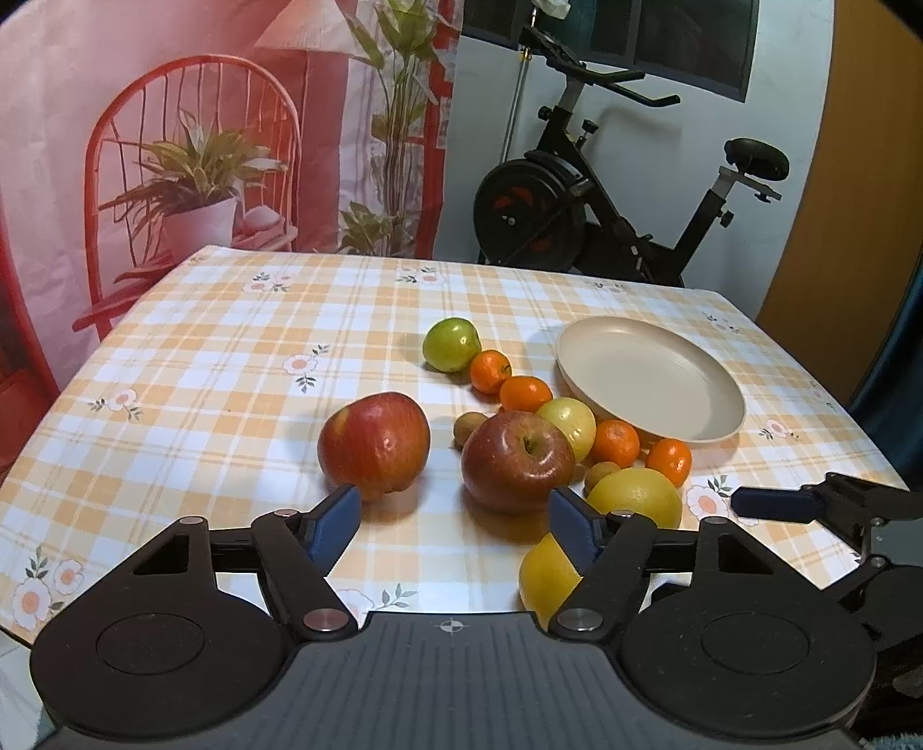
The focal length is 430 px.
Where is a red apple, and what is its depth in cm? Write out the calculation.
Pixel: (375, 444)
Edges: (319, 463), (429, 429)
Size in the image = √((429 − 319)² + (463 − 429)²) = 115 px
True size ≈ 6.6 cm
Depth = focal length × true size / size in the image = 430 × 6.6 / 115 = 24.7 cm
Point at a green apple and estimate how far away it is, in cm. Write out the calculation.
Pixel: (451, 344)
Edges: (434, 370), (468, 321)
Size in the image = √((468 − 434)² + (370 − 321)²) = 60 px
True size ≈ 4.9 cm
Depth = focal length × true size / size in the image = 430 × 4.9 / 60 = 35.1 cm
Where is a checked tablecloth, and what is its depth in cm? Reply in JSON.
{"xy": [230, 369], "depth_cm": 33.8}
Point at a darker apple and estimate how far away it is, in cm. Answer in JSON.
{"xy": [516, 461], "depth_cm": 22.8}
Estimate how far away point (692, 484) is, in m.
0.29
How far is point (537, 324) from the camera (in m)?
0.46
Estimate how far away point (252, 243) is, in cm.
67.2
